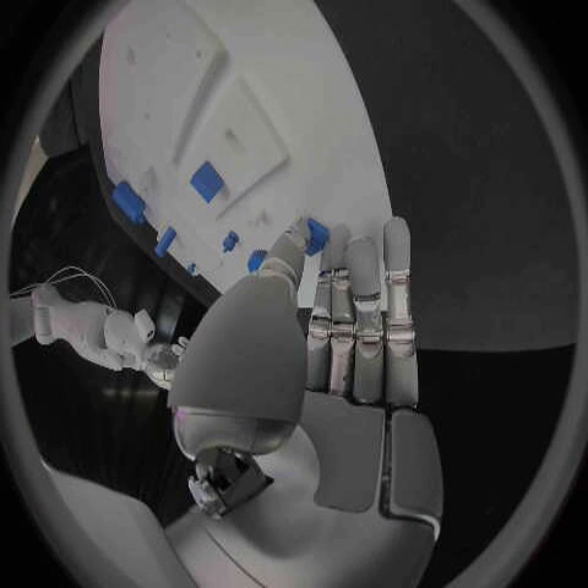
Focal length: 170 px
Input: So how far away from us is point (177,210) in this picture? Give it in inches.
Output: 7.0
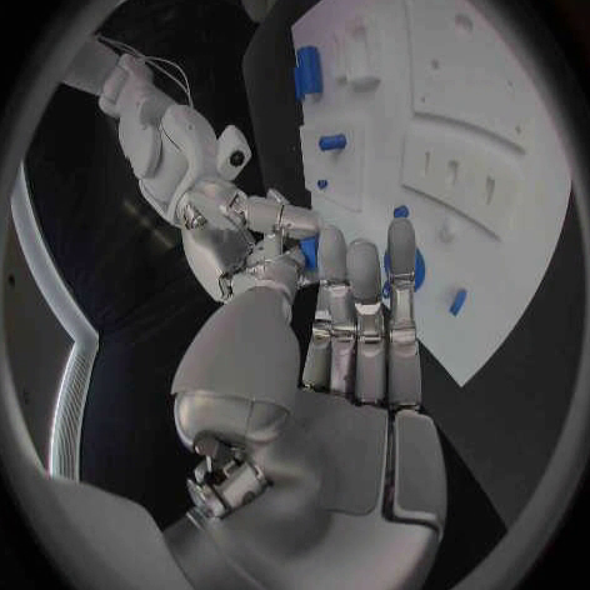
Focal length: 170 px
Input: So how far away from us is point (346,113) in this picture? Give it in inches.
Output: 6.7
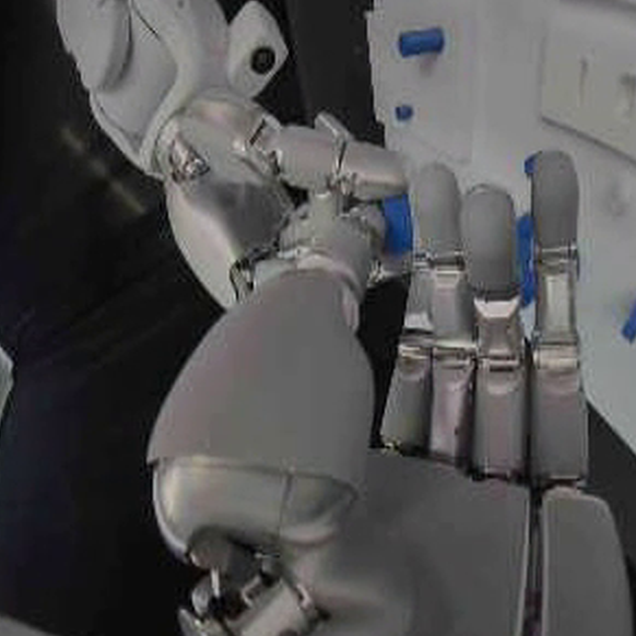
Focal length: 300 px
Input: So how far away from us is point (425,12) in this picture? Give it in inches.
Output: 6.8
